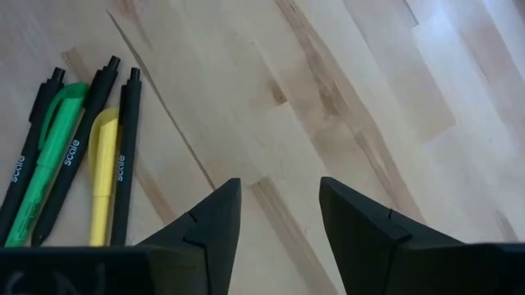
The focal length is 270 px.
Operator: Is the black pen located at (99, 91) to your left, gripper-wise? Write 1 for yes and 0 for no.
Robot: 1
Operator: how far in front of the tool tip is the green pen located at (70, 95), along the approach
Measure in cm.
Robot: 8.9 centimeters
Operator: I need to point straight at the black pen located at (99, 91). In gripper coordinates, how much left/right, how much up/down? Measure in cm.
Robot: 12.6 centimeters left, 2.6 centimeters up
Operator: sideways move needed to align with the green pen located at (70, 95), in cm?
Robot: 14.4 centimeters left
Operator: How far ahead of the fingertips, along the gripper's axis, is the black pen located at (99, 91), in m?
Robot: 0.095 meters
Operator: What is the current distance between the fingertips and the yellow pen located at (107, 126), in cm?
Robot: 14.5 centimeters
